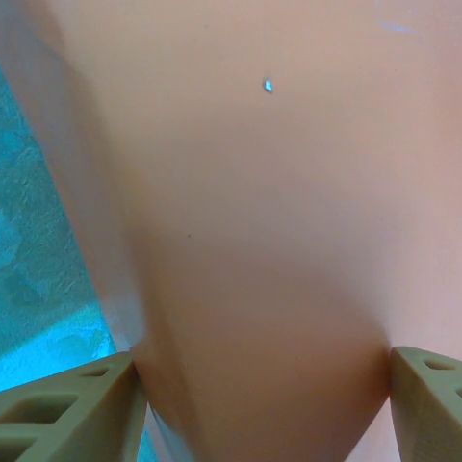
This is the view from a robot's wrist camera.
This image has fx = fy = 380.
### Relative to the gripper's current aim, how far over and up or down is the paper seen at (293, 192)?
Right by 0.7 cm / up by 4.0 cm

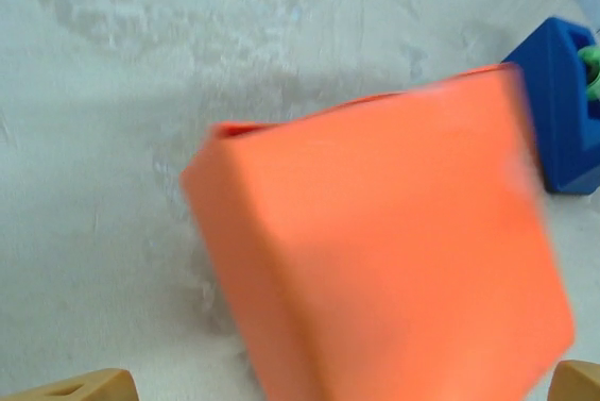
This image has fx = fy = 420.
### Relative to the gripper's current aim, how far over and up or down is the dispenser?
Right by 20.2 cm / up by 1.2 cm

